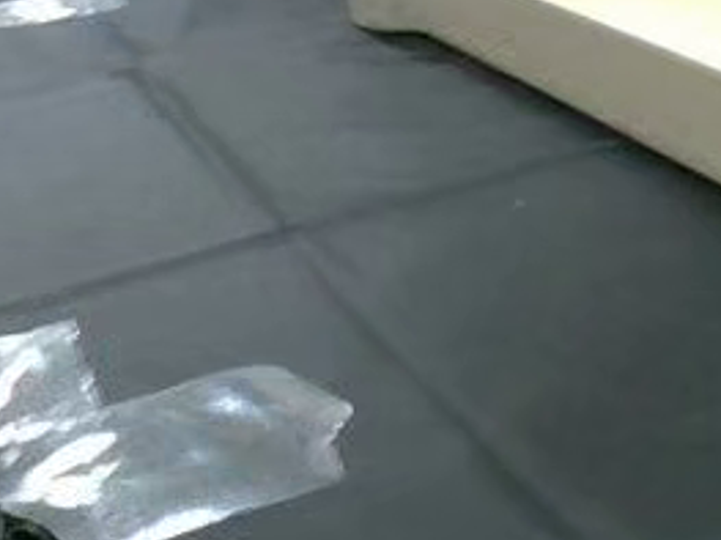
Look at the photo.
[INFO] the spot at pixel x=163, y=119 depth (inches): 18.2
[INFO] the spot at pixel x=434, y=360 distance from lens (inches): 11.1
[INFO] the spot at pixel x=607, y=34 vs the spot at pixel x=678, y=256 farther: spot at pixel x=607, y=34
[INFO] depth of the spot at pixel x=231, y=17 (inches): 22.9
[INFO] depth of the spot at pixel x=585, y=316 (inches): 11.6
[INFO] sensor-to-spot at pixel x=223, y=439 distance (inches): 10.3
